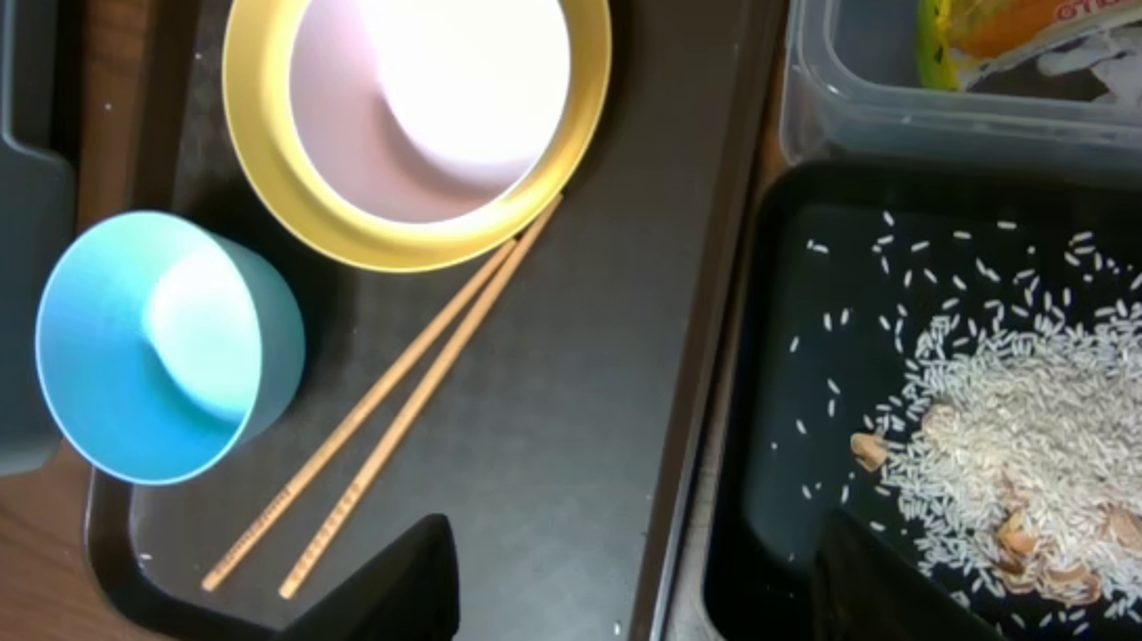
[request] Starting from the middle of the photo, should the arm slide left or right to touch the light blue bowl at (170, 323)?
[reply] left
[request] Which border of the image, left or right, is nearer to the yellow plate at (374, 244)?
[reply] left
[request] If the gripper is at the image centre, which way, left or right, must it move in the image to reach the light blue bowl at (170, 323)?
[reply] left
